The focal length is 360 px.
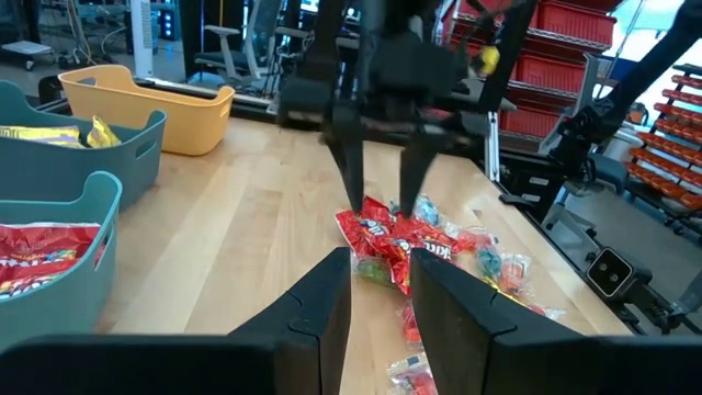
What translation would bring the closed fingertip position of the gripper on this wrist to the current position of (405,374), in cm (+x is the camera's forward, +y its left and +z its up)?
(15.0, -2.8, -10.8)

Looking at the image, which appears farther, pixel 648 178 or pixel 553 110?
pixel 648 178

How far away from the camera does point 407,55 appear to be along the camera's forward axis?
9.79 inches

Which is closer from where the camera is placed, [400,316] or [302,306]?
[302,306]

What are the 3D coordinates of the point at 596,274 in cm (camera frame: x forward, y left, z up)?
(40.8, -28.1, -8.5)

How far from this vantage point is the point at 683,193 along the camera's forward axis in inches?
133.74

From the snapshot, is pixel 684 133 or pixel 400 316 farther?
pixel 684 133

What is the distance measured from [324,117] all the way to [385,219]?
179 millimetres

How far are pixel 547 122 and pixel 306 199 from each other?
3193 millimetres

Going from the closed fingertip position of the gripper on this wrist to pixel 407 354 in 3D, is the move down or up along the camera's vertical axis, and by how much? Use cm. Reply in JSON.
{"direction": "down", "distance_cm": 10.2}

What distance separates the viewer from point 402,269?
0.343 metres

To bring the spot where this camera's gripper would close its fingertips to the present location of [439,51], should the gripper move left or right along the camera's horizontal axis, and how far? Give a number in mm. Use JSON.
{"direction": "right", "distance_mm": 50}

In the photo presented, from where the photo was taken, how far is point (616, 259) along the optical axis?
389 millimetres

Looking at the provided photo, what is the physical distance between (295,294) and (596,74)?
3.159 meters

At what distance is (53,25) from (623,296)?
5291mm

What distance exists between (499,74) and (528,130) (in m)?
2.714

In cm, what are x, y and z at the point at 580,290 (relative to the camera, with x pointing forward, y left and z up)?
(40.6, -26.1, -10.2)

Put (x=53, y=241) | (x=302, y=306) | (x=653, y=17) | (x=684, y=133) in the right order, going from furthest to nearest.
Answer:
(x=684, y=133)
(x=653, y=17)
(x=53, y=241)
(x=302, y=306)

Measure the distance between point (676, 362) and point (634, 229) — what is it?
3.953 meters

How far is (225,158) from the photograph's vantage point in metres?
0.527

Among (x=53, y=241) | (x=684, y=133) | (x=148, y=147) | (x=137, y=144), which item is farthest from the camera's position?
(x=684, y=133)

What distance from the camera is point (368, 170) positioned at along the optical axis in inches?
23.52

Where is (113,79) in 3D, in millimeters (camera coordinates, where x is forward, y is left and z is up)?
(548, 374, 190)

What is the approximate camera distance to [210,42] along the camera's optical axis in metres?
3.061

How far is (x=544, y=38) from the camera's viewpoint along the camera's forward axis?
2.791m

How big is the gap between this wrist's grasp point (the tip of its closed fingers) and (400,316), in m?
0.222

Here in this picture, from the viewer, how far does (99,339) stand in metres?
0.035
